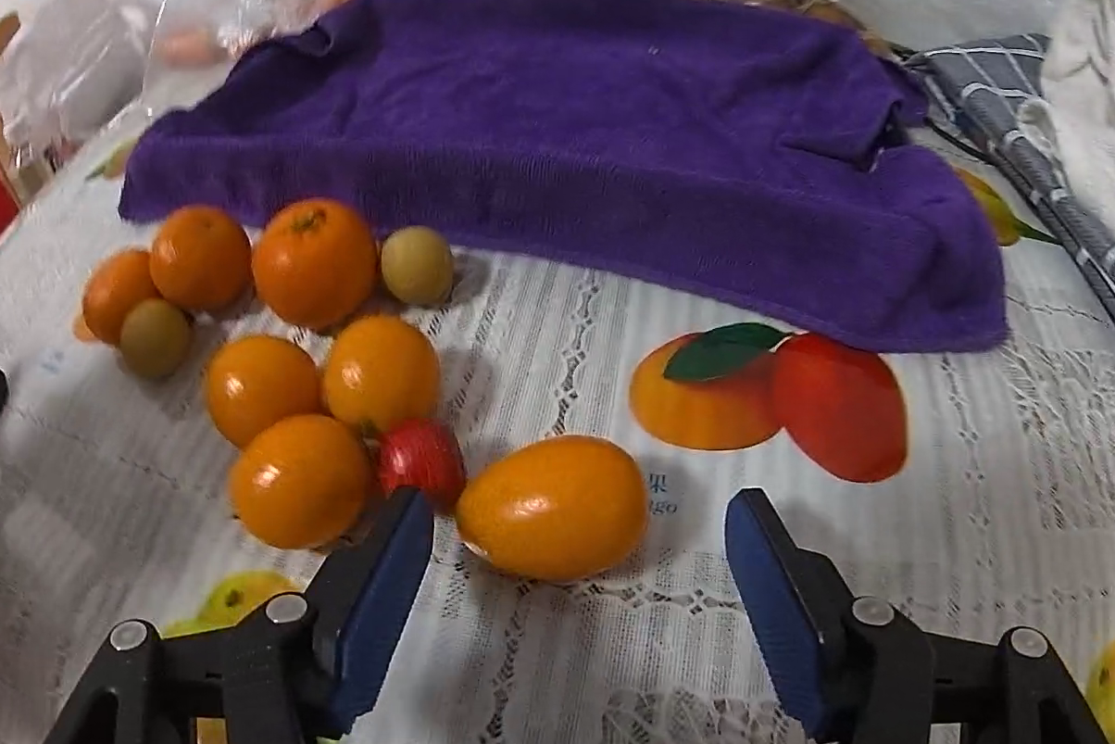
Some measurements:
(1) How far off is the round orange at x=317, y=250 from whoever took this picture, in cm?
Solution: 15.6 cm
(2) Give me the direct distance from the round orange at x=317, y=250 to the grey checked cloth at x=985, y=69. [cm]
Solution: 36.3 cm
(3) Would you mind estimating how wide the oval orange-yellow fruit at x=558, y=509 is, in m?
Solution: 0.041 m
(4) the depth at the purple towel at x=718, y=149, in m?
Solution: 0.229 m
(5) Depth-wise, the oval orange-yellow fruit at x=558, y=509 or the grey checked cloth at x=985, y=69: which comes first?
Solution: The oval orange-yellow fruit
